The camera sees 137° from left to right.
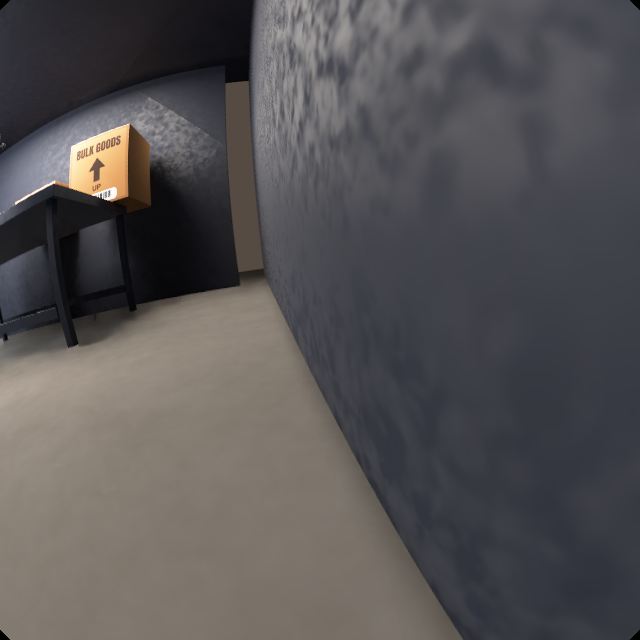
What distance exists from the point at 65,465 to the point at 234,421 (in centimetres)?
34.5

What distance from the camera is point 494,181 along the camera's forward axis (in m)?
0.07

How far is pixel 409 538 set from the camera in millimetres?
178

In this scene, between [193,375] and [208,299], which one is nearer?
[193,375]

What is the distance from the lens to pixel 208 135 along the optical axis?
1910mm

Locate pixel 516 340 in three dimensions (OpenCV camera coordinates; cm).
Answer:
(7.2, 0.7, 8.0)

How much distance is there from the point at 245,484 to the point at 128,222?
101.88 inches

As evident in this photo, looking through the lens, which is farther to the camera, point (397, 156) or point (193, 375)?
point (193, 375)

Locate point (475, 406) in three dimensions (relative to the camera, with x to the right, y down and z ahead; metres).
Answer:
(0.072, 0.040, 0.105)

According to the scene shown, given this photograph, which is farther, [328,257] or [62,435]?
[62,435]

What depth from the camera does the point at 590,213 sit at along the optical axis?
0.04 meters

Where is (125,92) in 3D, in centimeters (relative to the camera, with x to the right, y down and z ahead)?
(-198.8, -232.6, 150.1)

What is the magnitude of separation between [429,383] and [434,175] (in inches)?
4.38

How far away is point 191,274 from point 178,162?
1070 mm

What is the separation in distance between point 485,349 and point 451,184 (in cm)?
7.2

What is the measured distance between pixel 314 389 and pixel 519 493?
1.506 ft

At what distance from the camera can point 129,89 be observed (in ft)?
4.93

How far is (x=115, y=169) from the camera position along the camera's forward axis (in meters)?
1.33

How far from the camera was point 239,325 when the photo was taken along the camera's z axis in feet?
3.40

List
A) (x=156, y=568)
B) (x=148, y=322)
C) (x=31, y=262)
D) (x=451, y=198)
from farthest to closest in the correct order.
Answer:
(x=31, y=262) > (x=148, y=322) > (x=156, y=568) > (x=451, y=198)

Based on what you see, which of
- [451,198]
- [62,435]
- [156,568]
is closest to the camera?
[451,198]

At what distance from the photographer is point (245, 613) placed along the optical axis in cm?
12.4

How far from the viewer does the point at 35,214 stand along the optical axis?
0.81 m
